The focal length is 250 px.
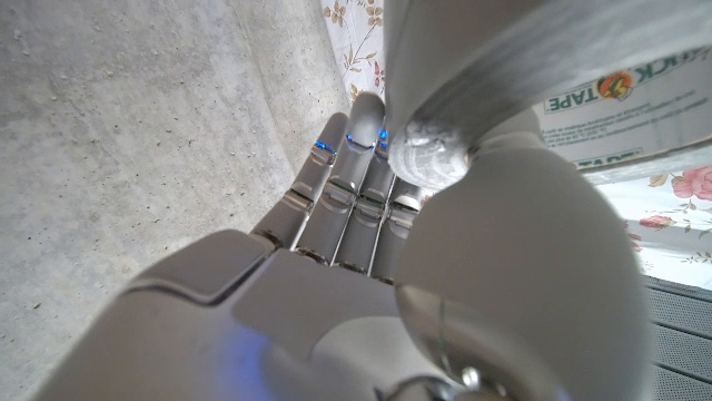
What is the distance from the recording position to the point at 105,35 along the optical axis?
0.400 meters

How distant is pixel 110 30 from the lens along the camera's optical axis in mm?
404

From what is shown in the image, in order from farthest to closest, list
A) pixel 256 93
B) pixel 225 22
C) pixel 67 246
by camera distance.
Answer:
pixel 256 93 → pixel 225 22 → pixel 67 246

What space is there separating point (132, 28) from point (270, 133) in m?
0.309

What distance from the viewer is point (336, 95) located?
2.910 ft

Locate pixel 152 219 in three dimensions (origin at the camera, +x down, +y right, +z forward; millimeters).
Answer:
(20, -409, 487)

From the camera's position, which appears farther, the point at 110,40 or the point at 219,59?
the point at 219,59

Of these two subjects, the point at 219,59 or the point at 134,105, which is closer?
the point at 134,105

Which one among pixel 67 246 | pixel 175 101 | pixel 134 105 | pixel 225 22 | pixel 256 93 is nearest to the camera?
pixel 67 246

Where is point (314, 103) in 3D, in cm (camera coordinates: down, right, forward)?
(-31.8, -15.0, 80.3)

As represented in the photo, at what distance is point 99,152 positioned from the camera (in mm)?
413

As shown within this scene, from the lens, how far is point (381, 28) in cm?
60.5

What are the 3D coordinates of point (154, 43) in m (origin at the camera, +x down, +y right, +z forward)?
(-0.278, -0.376, 0.451)

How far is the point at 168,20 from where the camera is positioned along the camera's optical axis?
46.4 cm

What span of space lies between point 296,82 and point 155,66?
1.147ft

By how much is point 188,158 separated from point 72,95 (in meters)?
0.175

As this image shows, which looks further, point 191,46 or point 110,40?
point 191,46

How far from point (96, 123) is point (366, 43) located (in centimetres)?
57.4

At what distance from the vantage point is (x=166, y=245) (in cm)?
51.3

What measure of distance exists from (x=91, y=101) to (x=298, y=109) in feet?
1.469

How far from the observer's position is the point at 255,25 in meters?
0.604

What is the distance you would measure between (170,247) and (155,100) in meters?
0.269

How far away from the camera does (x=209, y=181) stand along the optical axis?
22.29 inches
